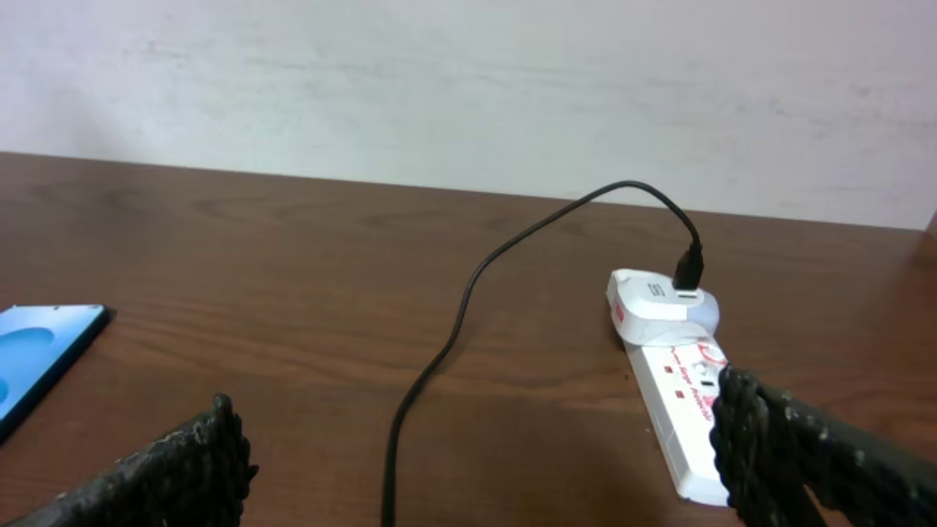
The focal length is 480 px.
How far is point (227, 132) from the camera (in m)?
0.602
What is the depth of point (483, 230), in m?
0.527
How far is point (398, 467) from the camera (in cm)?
27.0
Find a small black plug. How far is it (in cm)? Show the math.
Position in the image: (688, 275)
Opposite edges: (683, 290), (696, 245)
Span in pixels = sqrt((696 - 683)**2 + (290 - 245)**2) = 47 px
True span ~ 3.3 cm
Depth = focal length * true span / span in pixels = 480 * 3.3 / 47 = 33.7 cm
